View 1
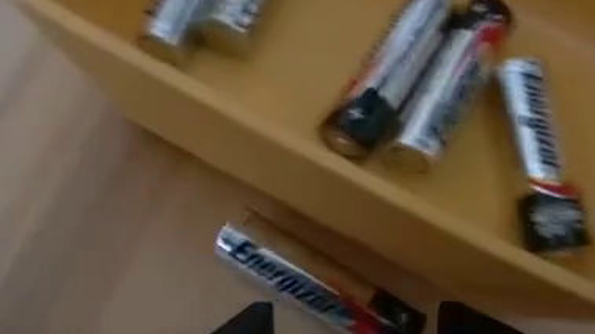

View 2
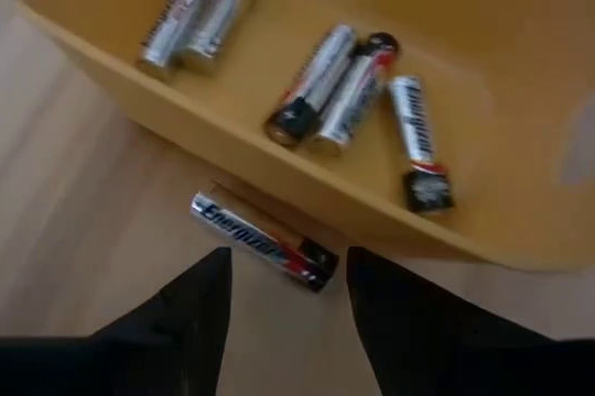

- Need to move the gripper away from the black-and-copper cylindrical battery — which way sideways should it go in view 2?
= left
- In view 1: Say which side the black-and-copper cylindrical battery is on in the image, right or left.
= right
